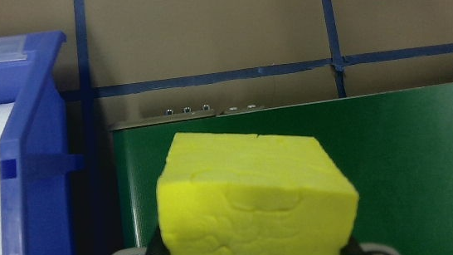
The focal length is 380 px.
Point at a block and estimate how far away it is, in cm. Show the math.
Position in the image: (258, 208)
Edges: (158, 209), (356, 209)
Span in the image = 356 - 158 = 198 px
Real span: about 6.5 cm
Distance from the camera = focal length * real span / span in the image = 380 * 6.5 / 198 = 12.5 cm
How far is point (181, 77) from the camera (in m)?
0.366
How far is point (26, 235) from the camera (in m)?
0.210
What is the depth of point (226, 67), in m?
0.369
